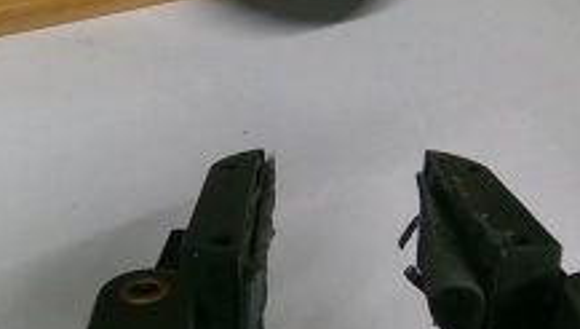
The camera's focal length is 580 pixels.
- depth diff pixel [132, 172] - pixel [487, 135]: -4.1cm
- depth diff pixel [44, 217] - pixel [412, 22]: -7.6cm
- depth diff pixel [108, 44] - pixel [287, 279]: 2.7cm
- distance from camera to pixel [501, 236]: 7.6cm
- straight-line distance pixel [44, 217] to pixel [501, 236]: 10.5cm
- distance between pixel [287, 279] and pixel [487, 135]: 8.9cm
